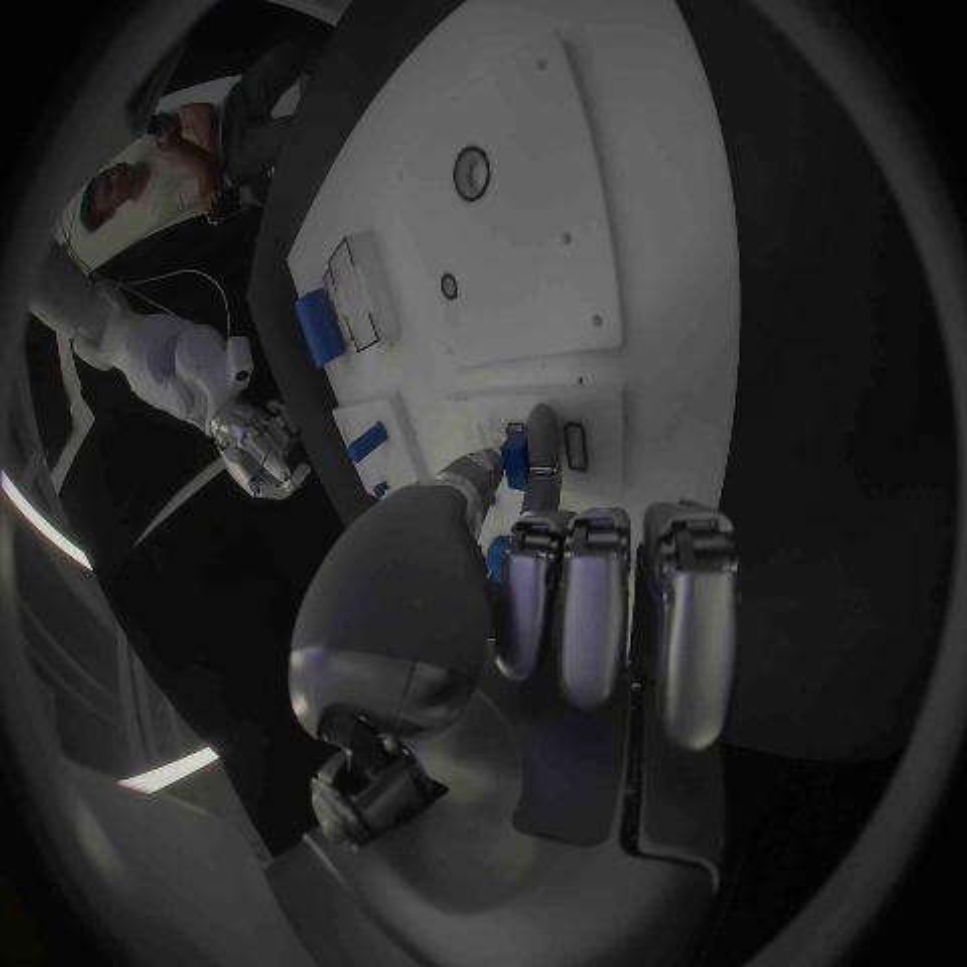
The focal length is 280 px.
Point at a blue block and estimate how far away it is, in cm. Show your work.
Position in the image: (321, 327)
Edges: (308, 295), (332, 359)
Size in the image = sqrt((332 - 308)**2 + (359 - 295)**2) = 68 px
Physical size ~ 5.7 cm
Distance = focal length * physical size / size in the image = 280 * 5.7 / 68 = 23.5 cm
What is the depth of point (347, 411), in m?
0.28
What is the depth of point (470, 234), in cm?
11.6
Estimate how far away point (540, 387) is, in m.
0.14
